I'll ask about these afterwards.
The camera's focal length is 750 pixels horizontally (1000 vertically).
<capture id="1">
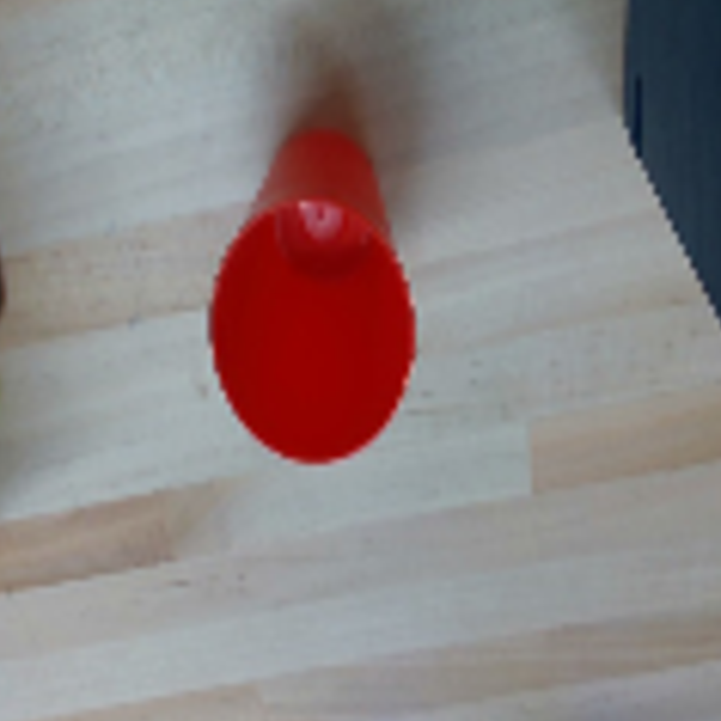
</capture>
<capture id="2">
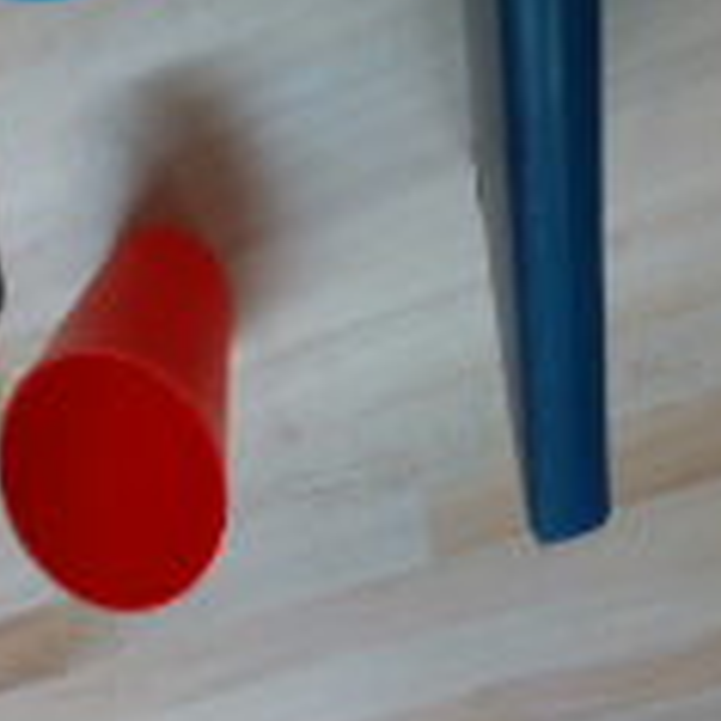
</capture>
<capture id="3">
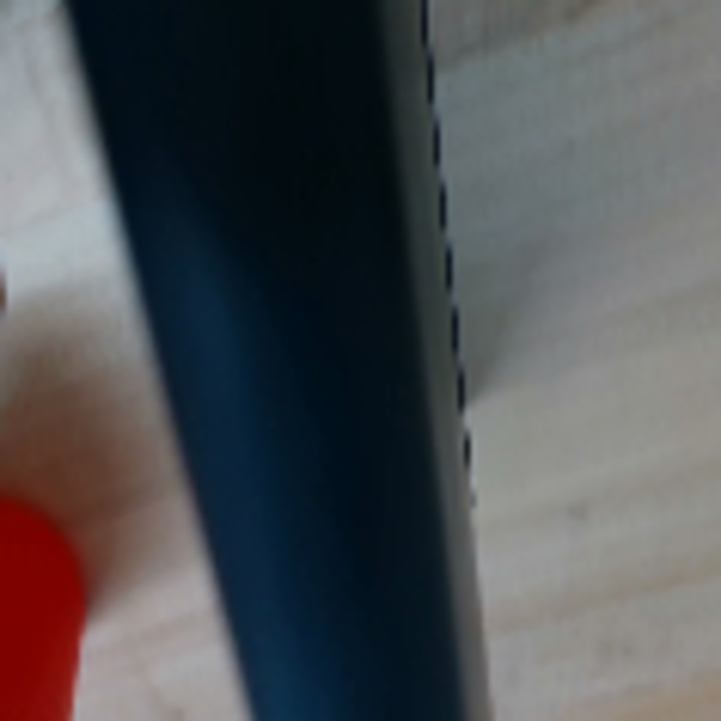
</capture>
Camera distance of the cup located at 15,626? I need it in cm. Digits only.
20.1

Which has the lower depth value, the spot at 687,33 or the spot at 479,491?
spot at 687,33

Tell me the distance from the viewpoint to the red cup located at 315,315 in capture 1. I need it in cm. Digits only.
32.0

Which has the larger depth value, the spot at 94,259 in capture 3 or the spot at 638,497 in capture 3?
spot at 638,497 in capture 3

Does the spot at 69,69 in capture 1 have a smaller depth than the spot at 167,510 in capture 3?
No

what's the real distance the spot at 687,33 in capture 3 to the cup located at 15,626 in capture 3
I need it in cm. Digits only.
19.9

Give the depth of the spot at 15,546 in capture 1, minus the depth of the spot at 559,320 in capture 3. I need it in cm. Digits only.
19.6

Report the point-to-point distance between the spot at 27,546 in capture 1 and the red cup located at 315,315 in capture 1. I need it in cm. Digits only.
19.4

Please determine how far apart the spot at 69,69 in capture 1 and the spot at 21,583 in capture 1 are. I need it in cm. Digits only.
21.3

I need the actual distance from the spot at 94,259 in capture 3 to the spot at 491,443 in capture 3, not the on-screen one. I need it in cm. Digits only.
11.4

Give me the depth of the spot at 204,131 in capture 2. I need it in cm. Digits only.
27.7

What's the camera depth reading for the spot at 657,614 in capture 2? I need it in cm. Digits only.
37.3

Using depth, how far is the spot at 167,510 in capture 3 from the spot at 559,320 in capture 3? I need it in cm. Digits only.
12.0

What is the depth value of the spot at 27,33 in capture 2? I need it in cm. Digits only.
26.3

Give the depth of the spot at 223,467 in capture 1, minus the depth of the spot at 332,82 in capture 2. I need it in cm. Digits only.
11.0

